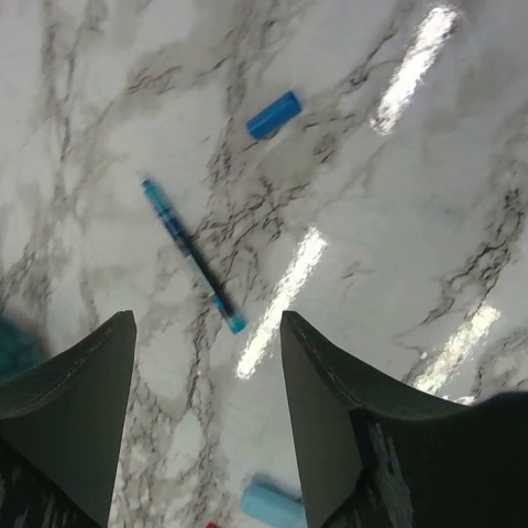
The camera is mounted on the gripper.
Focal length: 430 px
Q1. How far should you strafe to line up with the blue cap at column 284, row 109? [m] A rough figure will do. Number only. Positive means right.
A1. 0.04

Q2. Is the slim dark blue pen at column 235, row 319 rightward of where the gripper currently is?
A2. Yes

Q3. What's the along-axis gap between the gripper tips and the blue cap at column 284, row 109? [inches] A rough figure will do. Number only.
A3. 5

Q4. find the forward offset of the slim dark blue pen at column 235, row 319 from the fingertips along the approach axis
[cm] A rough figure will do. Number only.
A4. 8

